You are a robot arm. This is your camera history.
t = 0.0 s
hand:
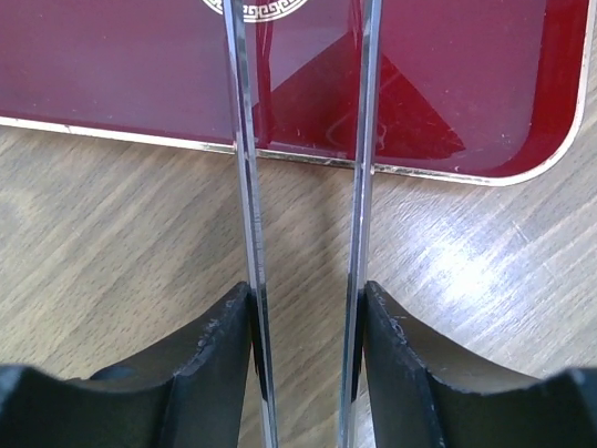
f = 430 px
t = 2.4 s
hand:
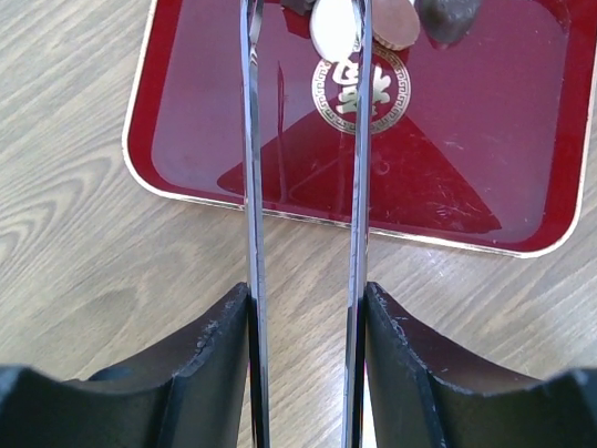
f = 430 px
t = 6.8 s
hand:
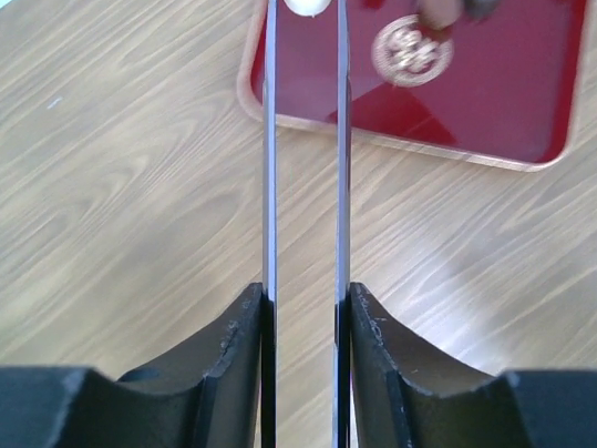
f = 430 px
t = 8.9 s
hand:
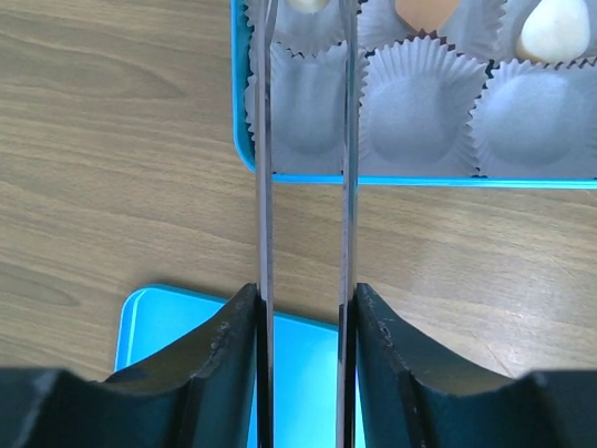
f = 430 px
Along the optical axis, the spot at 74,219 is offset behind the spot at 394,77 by 6 centimeters.
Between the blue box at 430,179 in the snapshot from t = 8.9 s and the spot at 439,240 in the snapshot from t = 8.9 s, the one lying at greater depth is the spot at 439,240 in the snapshot from t = 8.9 s.
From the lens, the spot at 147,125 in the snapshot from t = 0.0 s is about 16 centimeters away.
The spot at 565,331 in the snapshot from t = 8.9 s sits 24 centimeters from the camera.
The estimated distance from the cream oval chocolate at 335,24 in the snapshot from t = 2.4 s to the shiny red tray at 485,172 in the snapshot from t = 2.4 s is 11 centimeters.
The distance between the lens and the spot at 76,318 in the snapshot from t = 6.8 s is 32 centimeters.
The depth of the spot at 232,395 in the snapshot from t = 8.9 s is 9 centimeters.
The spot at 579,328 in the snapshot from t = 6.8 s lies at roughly 29 centimeters from the camera.
